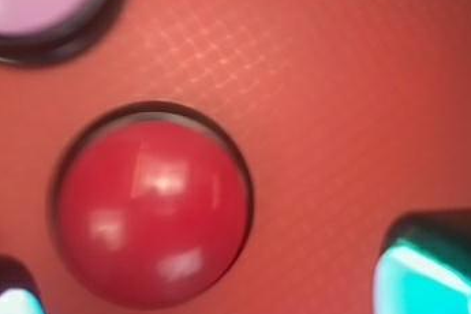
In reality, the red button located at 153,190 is 7.6 centimetres wide.
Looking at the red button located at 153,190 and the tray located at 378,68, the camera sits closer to the red button.
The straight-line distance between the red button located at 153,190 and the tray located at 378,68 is 12.9 centimetres.
